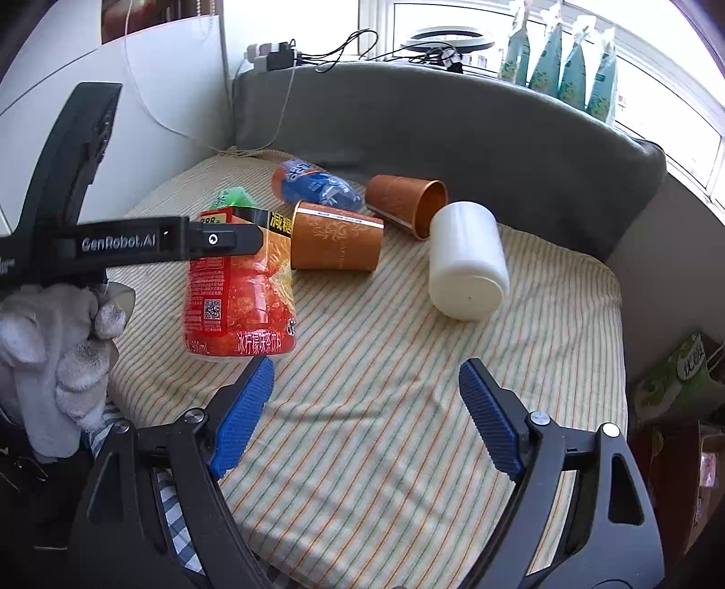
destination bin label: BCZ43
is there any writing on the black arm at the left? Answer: yes, there is
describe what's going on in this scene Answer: a striped seat with a grey padded back sits by a window, with a red container, brown cups, a white container and a clear bottle with a blue label on it. a black arm reaches in from the left near a gloved hand, and gripper jaws show at the bottom. some pouches and black cables are up by the window.
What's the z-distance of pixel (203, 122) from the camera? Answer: 50.6 cm
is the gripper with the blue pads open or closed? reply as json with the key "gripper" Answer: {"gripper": "open"}
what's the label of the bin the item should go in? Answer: it should go in the bin labelled BCZ43.
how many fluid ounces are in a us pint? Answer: 16 us fluid ounces
